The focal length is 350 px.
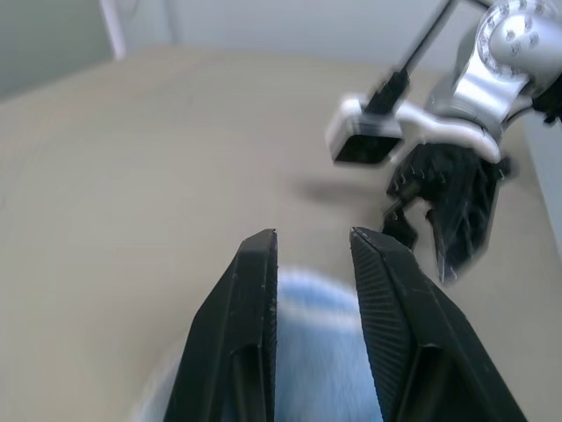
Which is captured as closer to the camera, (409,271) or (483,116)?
(409,271)

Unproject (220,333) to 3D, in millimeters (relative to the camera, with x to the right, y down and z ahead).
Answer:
(-11, 21, 61)

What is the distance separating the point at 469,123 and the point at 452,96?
2.6 cm

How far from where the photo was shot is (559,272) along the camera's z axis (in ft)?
0.83

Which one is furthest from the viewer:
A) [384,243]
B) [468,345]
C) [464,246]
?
[464,246]

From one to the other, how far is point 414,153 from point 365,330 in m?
0.17

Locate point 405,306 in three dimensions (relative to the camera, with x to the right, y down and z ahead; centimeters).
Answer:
(2.3, 1.7, 6.4)

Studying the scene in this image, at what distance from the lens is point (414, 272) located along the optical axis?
0.07 metres

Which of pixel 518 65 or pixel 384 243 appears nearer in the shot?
pixel 384 243

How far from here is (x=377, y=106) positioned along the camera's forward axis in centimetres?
23.2

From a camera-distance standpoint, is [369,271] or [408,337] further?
[369,271]

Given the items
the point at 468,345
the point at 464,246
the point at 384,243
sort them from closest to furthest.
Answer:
the point at 468,345 < the point at 384,243 < the point at 464,246

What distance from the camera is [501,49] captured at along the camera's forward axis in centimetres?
23.1

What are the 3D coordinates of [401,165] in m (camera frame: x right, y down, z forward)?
(0.082, -0.032, 0.236)

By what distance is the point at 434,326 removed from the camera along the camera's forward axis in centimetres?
6.1

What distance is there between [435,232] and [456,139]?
0.223 ft

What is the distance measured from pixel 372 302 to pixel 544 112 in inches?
10.92

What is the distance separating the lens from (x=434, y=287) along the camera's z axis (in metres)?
0.07

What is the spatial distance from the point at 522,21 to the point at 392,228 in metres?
0.16

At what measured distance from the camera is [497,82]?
0.773 ft

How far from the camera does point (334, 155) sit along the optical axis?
10.06 inches

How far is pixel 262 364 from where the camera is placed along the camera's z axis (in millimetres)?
60

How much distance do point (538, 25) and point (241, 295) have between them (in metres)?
0.27
